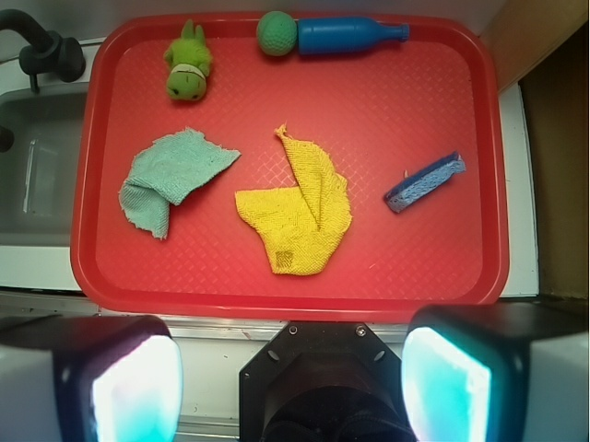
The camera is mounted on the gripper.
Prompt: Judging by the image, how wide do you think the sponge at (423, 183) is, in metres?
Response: Probably around 0.022 metres.

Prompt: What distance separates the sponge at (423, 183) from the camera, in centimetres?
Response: It's about 26.0 centimetres away.

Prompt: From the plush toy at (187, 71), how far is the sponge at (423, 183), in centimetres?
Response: approx 24.0 centimetres

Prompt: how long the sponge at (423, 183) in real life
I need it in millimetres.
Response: It's 74 millimetres long.

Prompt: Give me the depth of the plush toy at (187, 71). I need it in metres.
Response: It's 0.283 metres away.

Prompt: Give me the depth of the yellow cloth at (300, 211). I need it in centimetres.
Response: 27.8 centimetres from the camera.

